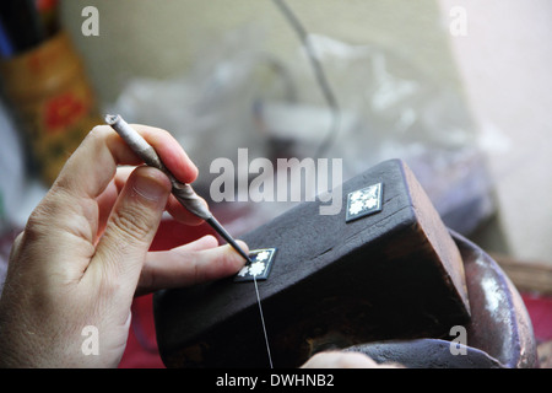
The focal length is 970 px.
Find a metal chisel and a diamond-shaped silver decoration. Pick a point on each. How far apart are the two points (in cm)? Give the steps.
Metal chisel: pixel (177, 186), depth: about 48.6 cm
Diamond-shaped silver decoration: pixel (256, 265), depth: about 51.3 cm
Offset in the image plane: about 5.8 cm
Depth offset = 51.3 - 48.6 = 2.7 cm
Straight-line distance = sqrt(offset in the image plane^2 + depth offset^2) = sqrt(5.8^2 + 2.7^2) = 6.4 cm
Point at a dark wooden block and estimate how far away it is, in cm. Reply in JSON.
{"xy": [326, 285], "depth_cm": 47.5}
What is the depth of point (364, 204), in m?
0.493
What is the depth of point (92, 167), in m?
0.473
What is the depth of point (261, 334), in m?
0.493
